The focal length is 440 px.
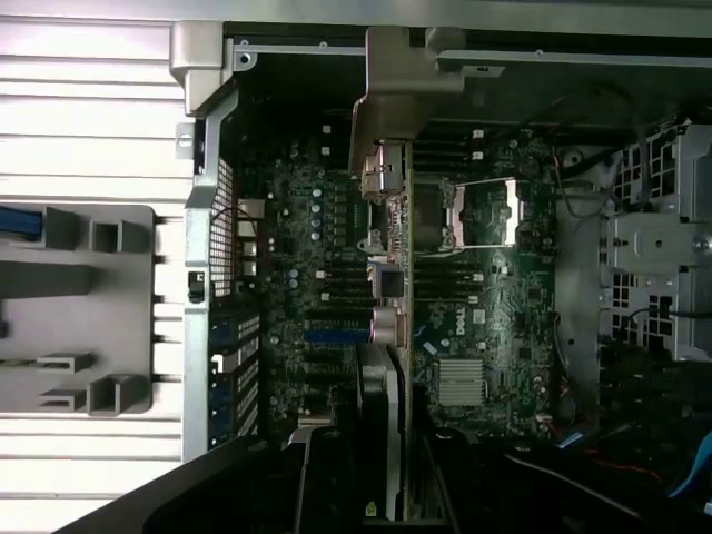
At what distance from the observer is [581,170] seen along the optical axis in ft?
1.457

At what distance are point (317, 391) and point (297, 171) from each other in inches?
8.35

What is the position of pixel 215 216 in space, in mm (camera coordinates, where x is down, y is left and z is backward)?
(-40, 99, -310)

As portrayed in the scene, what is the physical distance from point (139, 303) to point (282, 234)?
0.528 feet

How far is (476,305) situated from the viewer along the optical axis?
16.76 inches

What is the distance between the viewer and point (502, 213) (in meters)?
0.425

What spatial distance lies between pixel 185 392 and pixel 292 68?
22.8 centimetres

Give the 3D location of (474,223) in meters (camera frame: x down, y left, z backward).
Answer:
(-0.048, -0.117, -0.427)

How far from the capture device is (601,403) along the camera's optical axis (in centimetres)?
38.3

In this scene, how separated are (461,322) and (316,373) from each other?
148mm

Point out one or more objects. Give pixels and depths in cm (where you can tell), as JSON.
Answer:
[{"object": "green motherboard", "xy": [490, 300], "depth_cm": 42.6}, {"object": "gpu", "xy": [393, 234]}]

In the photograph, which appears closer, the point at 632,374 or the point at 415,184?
the point at 632,374

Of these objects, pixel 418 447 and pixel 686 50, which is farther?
pixel 686 50

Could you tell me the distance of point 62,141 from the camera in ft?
1.445

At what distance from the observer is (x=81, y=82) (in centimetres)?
44.0

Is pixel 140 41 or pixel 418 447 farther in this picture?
pixel 140 41

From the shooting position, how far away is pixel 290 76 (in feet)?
1.049

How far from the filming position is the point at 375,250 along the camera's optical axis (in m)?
0.422
